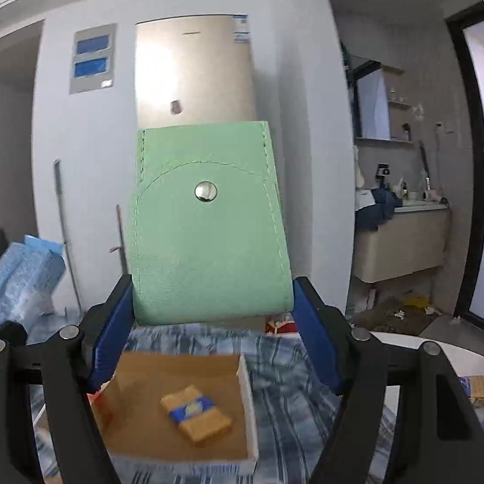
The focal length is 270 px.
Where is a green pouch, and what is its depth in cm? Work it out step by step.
Position in the image: (214, 260)
Edge pixels: (128, 229), (280, 214)
Apparent size = √((280 - 128)² + (229 - 214)²) = 153 px
Real size ≈ 6.8 cm
Distance from the camera = focal length · real size / apparent size = 270 · 6.8 / 153 = 12.0 cm
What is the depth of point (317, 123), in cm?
116.2
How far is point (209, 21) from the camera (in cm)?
101.0
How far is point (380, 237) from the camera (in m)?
1.20
